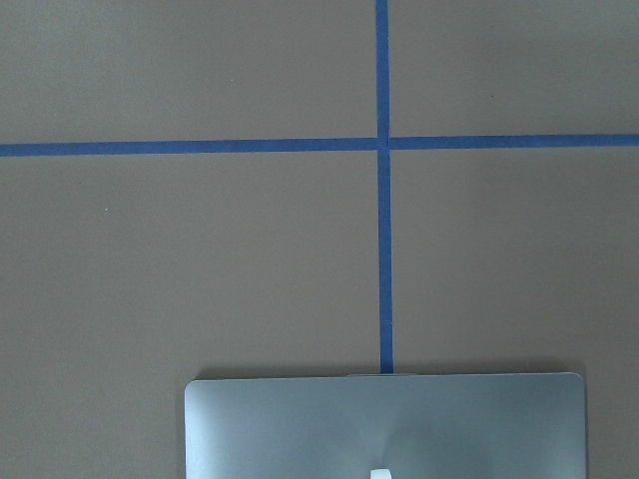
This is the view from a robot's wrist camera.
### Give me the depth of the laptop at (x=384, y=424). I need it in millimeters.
353 mm

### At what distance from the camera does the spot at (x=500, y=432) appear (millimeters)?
351 mm

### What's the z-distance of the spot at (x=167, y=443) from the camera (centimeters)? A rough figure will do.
37 cm

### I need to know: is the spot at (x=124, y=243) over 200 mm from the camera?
Yep

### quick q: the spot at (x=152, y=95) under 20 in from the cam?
Yep

